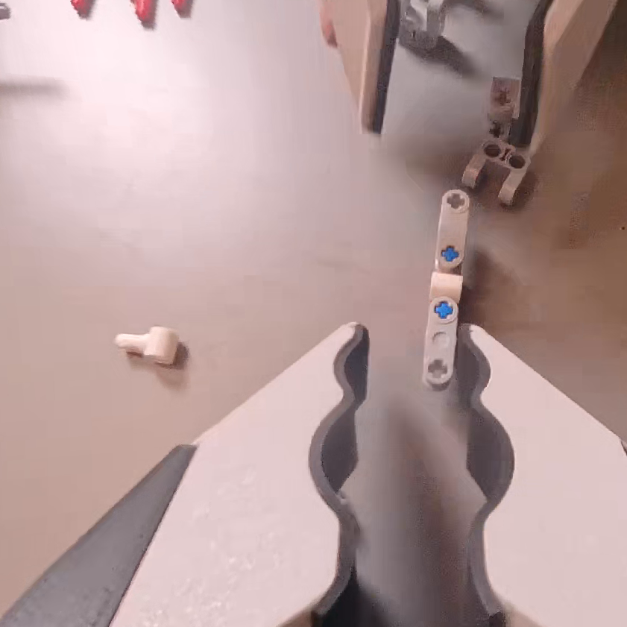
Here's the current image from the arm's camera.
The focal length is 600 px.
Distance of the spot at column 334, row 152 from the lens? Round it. ~20 cm
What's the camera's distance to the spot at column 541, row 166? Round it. ~18 cm
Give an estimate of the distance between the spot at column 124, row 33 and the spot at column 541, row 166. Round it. ~15 cm
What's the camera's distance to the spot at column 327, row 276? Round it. ~18 cm
